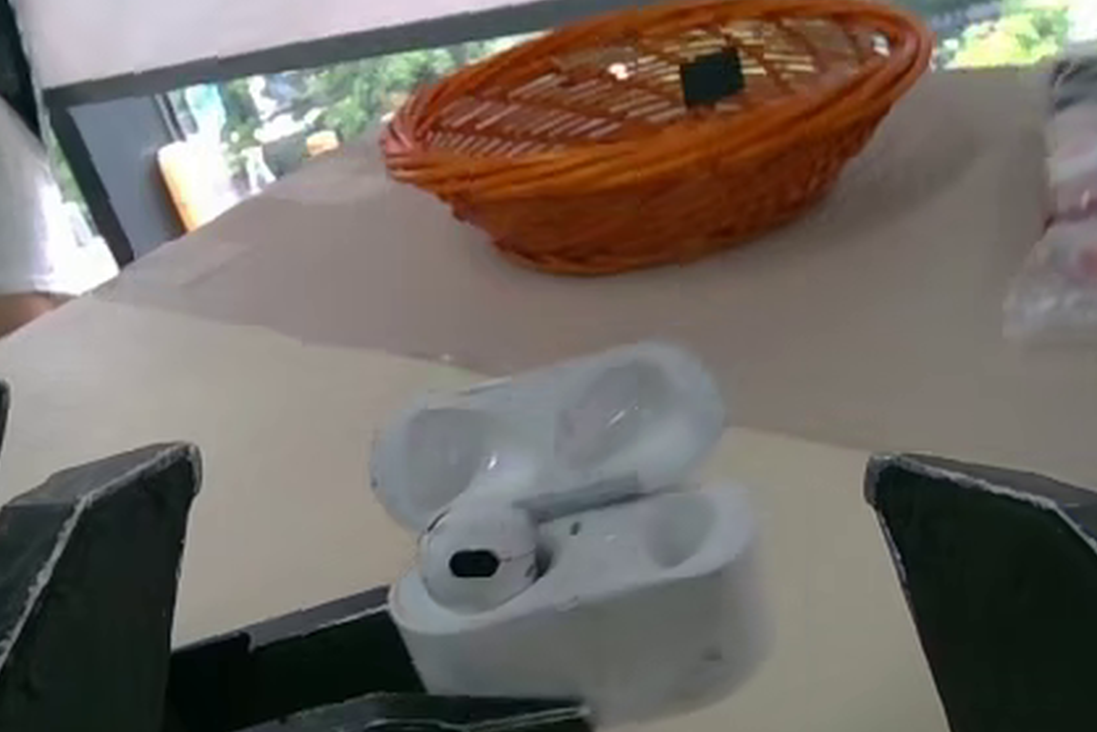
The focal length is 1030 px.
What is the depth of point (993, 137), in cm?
49.7
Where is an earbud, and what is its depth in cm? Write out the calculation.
Position in the image: (478, 552)
Opposite edges: (421, 557), (541, 557)
Apparent size = 541 − 421 = 120 px
Actual size ≈ 1.7 cm
Distance = focal length × actual size ÷ apparent size = 1030 × 1.7 ÷ 120 = 14.6 cm
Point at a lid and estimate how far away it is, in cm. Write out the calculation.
Position in the image: (578, 434)
Opposite edges: (373, 485), (720, 399)
Apparent size = √((720 − 373)² + (485 − 399)²) = 357 px
Actual size ≈ 5.2 cm
Distance = focal length × actual size ÷ apparent size = 1030 × 5.2 ÷ 357 = 15.0 cm
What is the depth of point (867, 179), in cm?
49.0
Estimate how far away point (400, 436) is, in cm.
15.1
